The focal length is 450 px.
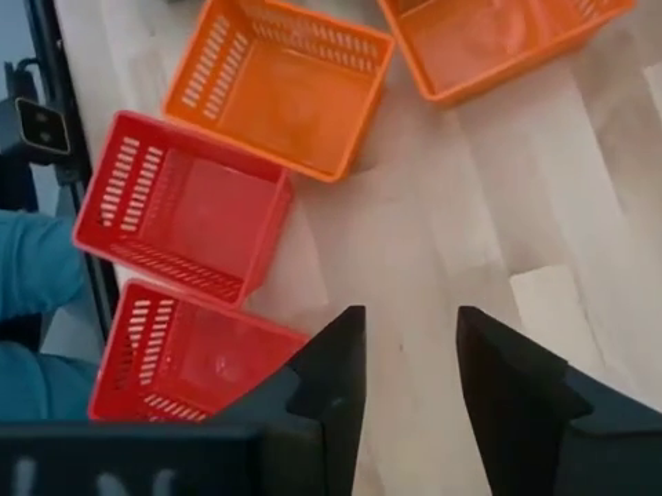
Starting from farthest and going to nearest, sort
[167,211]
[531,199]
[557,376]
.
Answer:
[167,211] → [531,199] → [557,376]

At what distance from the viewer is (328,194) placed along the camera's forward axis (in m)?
0.380

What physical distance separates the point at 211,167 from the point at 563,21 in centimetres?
31.8

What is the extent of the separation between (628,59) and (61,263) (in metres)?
0.912

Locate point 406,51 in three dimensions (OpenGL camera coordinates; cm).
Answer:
(5.6, 14.5, -32.4)

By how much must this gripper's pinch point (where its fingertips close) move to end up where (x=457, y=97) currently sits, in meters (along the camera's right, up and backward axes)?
(0.074, 0.132, -0.216)

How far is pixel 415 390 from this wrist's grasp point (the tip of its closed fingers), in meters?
0.268

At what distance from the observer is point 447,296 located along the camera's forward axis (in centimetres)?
35.0

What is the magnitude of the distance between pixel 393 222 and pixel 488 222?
77mm

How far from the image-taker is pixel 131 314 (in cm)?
38.5

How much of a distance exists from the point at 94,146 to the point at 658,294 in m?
0.502

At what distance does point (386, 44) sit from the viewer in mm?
325

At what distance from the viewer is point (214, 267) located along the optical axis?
404mm

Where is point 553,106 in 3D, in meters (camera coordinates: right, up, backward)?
(0.176, 0.112, -0.335)

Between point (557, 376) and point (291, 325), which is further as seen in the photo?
point (291, 325)

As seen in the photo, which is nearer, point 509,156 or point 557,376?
point 557,376

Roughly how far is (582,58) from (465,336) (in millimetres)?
338

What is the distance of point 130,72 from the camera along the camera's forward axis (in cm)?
43.5

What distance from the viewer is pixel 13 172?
2.832 ft

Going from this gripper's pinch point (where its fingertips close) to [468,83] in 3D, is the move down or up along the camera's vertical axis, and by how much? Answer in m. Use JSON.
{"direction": "up", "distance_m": 0.134}

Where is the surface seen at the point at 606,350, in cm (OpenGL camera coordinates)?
(20.8, -7.8, -31.5)

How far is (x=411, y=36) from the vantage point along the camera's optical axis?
367 millimetres

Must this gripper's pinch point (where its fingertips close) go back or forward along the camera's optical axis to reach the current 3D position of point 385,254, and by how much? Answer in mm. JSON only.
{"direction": "forward", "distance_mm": 258}

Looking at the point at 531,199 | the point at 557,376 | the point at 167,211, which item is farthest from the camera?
the point at 167,211

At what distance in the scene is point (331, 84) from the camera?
38.3 cm
